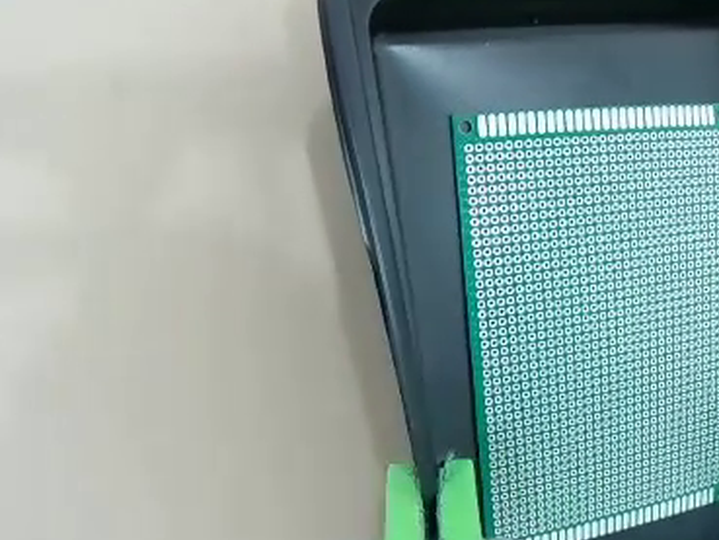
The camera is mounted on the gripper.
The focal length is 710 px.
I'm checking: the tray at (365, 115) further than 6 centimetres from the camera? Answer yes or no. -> yes
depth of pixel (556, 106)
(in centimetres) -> 15.6 centimetres from the camera.
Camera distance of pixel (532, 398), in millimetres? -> Depth: 166 millimetres.
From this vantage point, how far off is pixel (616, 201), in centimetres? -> It's about 16.1 centimetres away.
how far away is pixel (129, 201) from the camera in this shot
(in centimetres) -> The depth is 15.5 centimetres.
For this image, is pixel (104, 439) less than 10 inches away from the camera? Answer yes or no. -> yes
